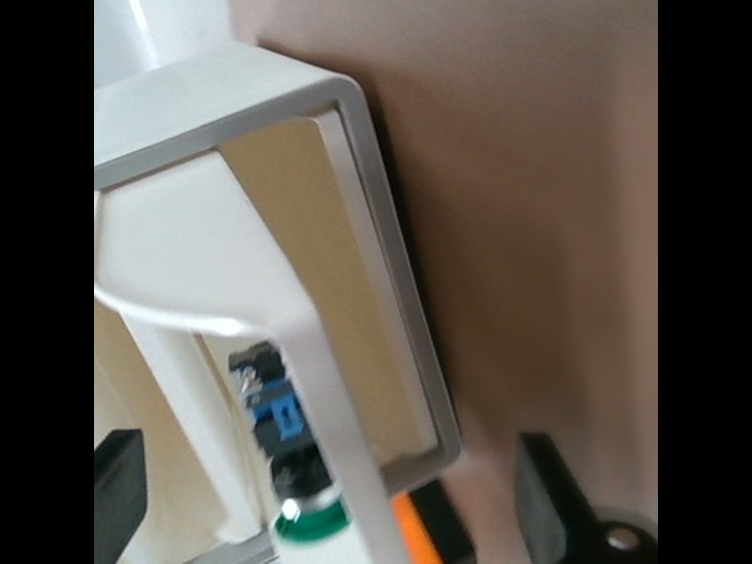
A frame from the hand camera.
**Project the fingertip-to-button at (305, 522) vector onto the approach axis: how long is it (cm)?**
7.3 cm

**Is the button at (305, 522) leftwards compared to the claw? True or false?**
True

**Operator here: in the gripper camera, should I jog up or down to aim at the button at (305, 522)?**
Down

